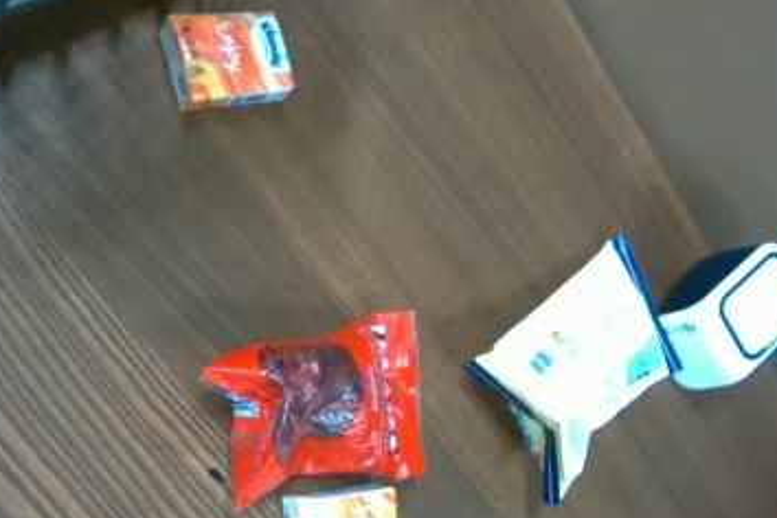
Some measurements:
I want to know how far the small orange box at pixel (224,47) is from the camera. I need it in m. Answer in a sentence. The distance from the camera to the small orange box at pixel (224,47) is 0.436 metres.
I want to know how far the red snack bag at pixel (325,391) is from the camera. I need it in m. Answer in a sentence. The distance from the camera to the red snack bag at pixel (325,391) is 0.426 metres.
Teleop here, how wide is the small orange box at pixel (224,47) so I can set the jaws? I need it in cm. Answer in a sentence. The breadth of the small orange box at pixel (224,47) is about 7.5 centimetres.
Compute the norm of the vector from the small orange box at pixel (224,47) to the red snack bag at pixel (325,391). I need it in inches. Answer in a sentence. As the crow flies, the small orange box at pixel (224,47) to the red snack bag at pixel (325,391) is 8.7 inches.
